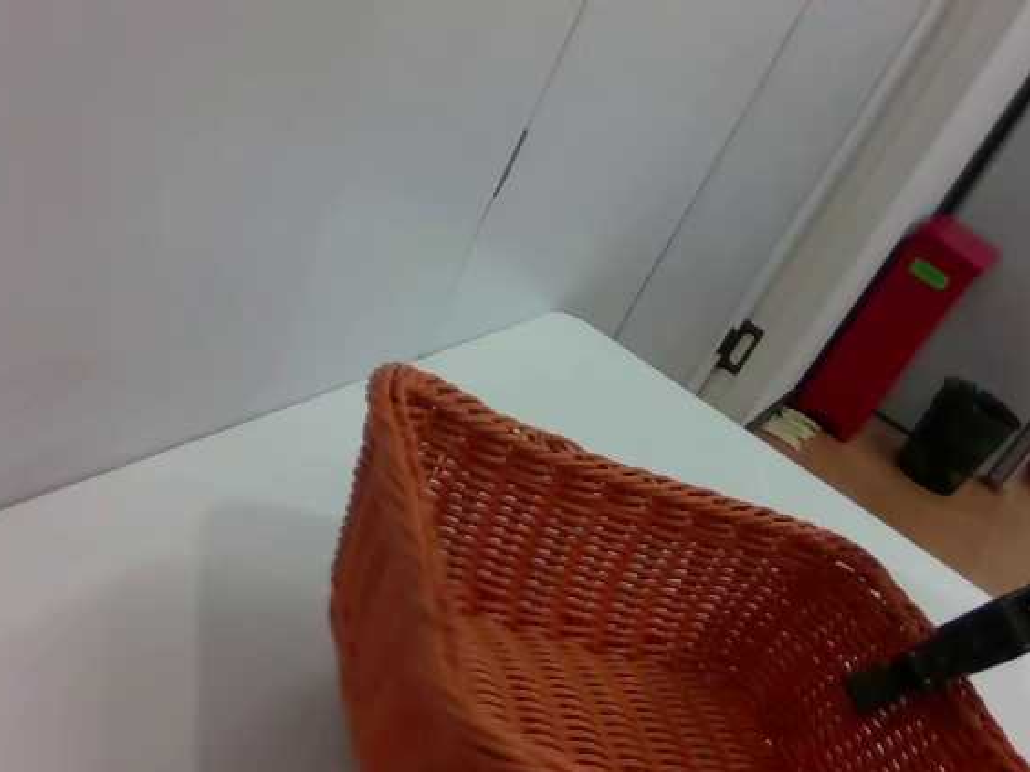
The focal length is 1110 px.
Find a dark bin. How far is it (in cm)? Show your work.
Position in the image: (963, 427)
Endpoints: (927, 488), (989, 393)
Size in the image = sqrt((989 - 927)^2 + (488 - 393)^2) = 113 px
Real size: about 31.2 cm
Distance from the camera = focal length * real size / size in the image = 1110 * 31.2 / 113 = 306.5 cm
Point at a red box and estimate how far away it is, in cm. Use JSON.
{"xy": [904, 320], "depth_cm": 298.4}
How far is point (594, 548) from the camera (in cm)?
49.5
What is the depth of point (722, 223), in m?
1.220
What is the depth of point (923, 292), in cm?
293.7
